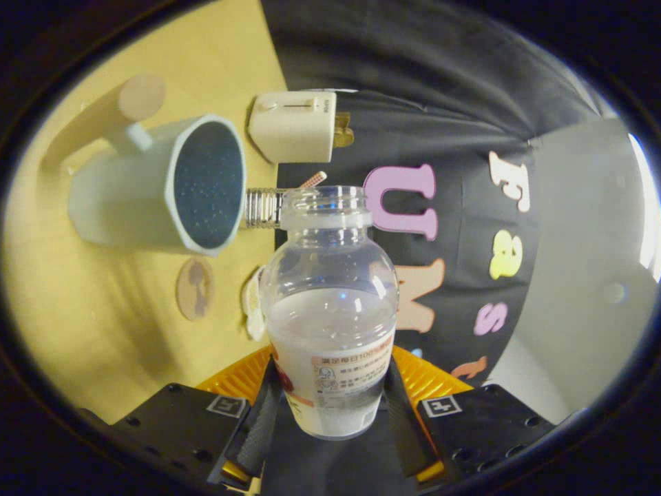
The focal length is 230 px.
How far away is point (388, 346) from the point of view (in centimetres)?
9.5

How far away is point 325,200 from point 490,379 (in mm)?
1691

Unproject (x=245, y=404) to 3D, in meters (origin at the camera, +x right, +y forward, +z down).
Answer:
(-0.034, 0.063, 0.069)

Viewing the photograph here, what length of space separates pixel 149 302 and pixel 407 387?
0.651ft

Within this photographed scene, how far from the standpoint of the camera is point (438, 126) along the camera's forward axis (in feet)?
2.459

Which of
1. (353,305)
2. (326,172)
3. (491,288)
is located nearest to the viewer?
(353,305)

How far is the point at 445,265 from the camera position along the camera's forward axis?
2.649 ft

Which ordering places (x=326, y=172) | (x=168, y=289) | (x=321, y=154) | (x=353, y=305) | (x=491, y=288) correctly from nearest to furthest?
(x=353, y=305)
(x=168, y=289)
(x=321, y=154)
(x=326, y=172)
(x=491, y=288)

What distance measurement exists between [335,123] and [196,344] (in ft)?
1.606

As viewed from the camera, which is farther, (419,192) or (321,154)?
(419,192)

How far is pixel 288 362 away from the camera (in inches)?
3.60

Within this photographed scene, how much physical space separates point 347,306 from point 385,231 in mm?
717

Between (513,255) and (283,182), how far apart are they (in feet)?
3.690

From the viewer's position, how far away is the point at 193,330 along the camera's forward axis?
201 mm

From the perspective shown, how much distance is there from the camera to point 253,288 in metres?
0.380

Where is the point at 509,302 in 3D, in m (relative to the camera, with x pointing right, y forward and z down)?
(0.947, 0.888, 0.320)

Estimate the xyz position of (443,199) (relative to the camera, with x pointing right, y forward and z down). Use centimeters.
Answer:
(43.6, 78.6, -22.2)

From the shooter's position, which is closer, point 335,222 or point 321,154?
point 335,222

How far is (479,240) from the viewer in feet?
2.692

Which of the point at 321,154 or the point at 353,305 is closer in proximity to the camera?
the point at 353,305

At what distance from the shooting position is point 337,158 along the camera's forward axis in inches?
29.30

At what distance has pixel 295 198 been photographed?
0.305ft

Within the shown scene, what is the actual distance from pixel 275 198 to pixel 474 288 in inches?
36.13
